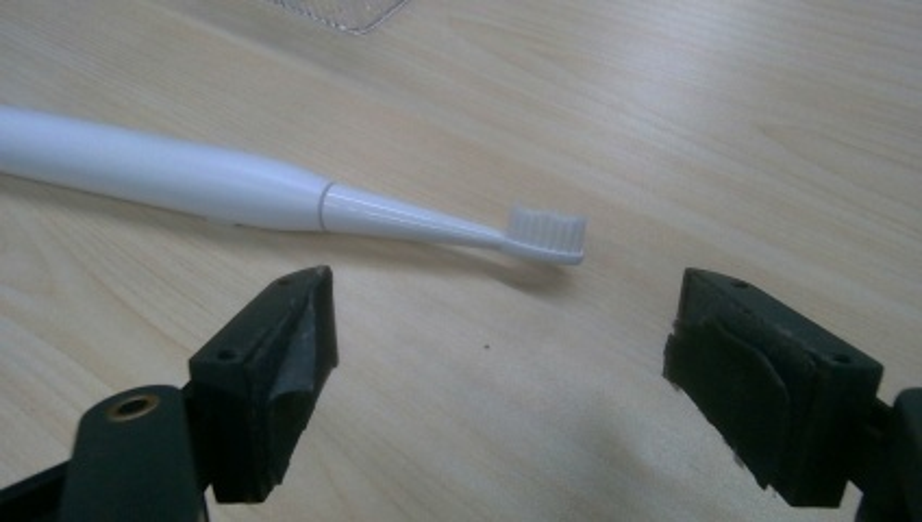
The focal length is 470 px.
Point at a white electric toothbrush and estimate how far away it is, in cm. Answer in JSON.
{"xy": [229, 185], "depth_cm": 15.4}
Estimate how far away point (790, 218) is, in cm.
15.6
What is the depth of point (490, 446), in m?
0.13
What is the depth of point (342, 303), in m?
0.15
